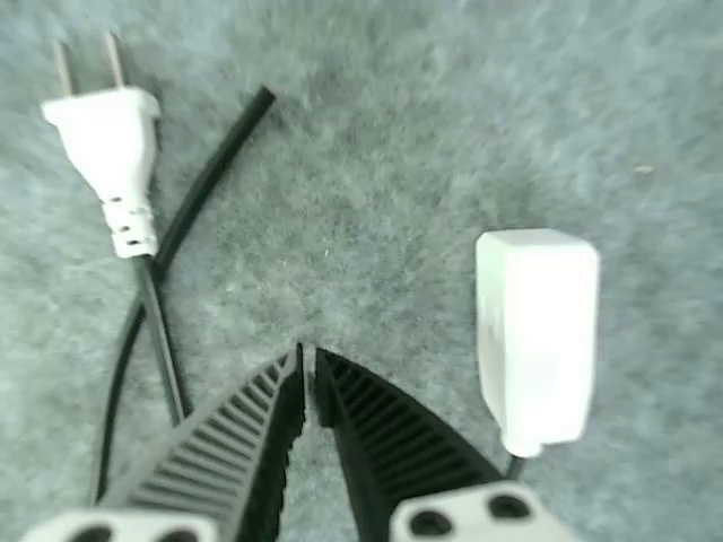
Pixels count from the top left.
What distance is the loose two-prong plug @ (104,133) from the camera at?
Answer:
4.9 inches.
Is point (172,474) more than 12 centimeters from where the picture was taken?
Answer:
No.
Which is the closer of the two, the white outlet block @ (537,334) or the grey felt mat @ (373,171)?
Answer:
The white outlet block.
